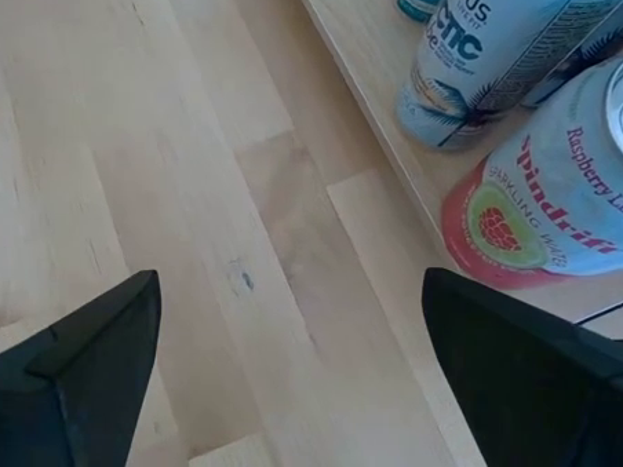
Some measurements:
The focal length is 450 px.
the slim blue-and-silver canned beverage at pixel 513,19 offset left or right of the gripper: Right: 8 cm
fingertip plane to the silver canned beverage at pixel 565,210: 4 cm
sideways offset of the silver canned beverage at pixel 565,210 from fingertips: Right: 9 cm
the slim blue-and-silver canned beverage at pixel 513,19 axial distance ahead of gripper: 8 cm
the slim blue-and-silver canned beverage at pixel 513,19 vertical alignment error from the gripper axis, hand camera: Up: 7 cm
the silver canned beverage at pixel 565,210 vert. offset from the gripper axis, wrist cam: Up: 1 cm
